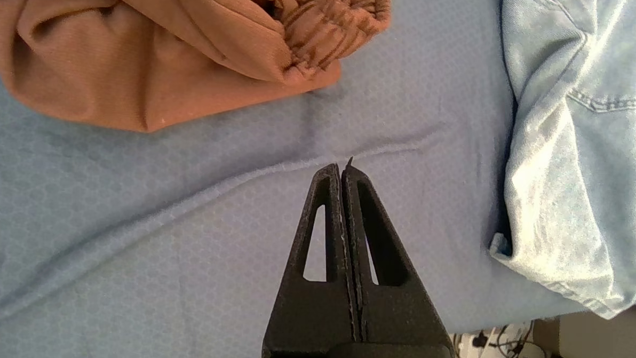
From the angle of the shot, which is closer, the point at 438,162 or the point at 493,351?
the point at 438,162

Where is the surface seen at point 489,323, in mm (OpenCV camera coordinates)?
(194, 164, 391)

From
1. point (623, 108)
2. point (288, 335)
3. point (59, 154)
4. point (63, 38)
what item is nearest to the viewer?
point (288, 335)

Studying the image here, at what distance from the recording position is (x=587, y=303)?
41.9 centimetres

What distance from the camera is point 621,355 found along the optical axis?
1.026 metres

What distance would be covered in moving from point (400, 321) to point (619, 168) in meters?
0.468

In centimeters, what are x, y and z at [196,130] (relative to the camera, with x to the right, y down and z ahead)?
(-8.2, -3.2, 23.1)

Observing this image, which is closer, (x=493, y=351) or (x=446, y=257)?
(x=446, y=257)

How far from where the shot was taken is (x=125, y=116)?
192mm

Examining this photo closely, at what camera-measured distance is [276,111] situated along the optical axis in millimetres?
256

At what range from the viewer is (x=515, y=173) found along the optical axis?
34.1cm

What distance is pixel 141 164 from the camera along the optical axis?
8.50 inches

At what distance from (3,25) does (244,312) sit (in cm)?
21.6

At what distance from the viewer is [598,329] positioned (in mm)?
1077

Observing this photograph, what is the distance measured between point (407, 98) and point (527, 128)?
0.430ft

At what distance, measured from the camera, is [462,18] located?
343 mm

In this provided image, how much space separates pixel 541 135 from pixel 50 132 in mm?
406

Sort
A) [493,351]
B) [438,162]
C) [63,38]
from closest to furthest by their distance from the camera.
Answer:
[63,38] < [438,162] < [493,351]

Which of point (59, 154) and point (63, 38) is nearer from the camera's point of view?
point (63, 38)

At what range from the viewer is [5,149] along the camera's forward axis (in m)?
0.184

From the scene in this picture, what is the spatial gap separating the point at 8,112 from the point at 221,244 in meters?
0.142

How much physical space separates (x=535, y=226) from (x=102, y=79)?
1.284ft

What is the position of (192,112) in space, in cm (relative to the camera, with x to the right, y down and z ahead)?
(-7.8, -4.1, 21.4)
